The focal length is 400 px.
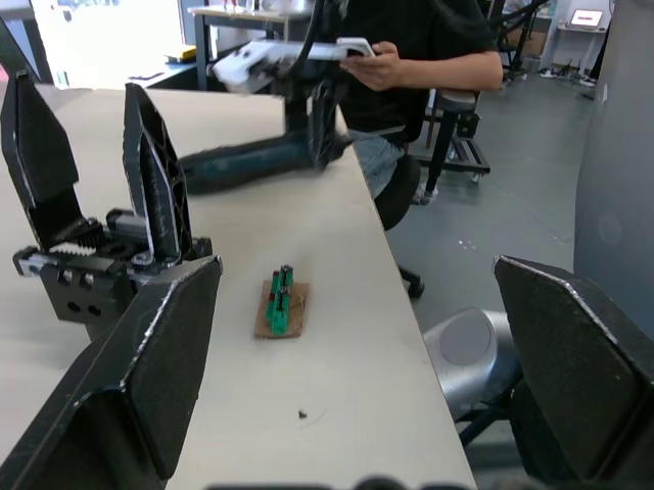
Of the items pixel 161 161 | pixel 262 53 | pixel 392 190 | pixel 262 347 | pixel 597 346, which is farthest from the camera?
pixel 392 190

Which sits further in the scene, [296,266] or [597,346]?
[296,266]

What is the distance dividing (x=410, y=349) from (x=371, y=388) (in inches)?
1.42

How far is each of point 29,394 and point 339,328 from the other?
0.16 metres

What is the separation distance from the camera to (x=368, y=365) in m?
0.22

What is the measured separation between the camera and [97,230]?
204mm

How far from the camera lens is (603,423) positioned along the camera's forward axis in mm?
65

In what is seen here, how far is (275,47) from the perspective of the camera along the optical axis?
1.128ft

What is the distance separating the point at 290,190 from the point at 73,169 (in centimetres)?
21.7

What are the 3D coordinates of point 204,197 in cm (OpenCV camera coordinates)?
(-11.0, -3.7, 36.2)

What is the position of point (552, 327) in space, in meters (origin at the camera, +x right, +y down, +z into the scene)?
(0.043, 0.017, 0.078)

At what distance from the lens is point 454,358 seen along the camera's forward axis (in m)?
0.39

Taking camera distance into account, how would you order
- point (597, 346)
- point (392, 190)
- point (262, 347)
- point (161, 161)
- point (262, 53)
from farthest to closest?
point (392, 190)
point (262, 53)
point (262, 347)
point (161, 161)
point (597, 346)

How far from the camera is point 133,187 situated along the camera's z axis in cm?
16.3

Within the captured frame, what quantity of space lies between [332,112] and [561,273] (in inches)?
12.76

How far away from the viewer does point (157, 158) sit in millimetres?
165

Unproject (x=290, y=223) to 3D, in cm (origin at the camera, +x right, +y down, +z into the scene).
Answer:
(-3.1, -1.3, 33.9)

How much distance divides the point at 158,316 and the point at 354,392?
15.8 cm

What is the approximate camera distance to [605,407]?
65 mm

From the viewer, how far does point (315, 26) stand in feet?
1.06

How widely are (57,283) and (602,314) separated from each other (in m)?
0.19

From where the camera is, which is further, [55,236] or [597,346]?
[55,236]
